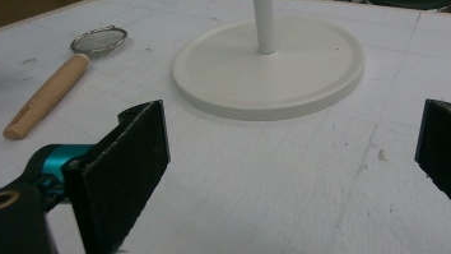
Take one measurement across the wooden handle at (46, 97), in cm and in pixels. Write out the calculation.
Real size ≈ 2.2 cm
Edge pixels: (38, 89), (55, 105)
Apparent size = √((55 - 38)² + (105 - 89)²) = 23 px
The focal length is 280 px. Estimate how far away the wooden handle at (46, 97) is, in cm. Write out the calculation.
Distance = focal length × real size / apparent size = 280 × 2.2 / 23 = 26.8 cm
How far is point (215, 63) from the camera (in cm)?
29.6
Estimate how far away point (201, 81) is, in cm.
26.8
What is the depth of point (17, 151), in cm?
22.5
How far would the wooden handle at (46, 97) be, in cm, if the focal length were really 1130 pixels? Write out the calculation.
Distance = focal length × real size / apparent size = 1130 × 2.2 / 23 = 108.1 cm
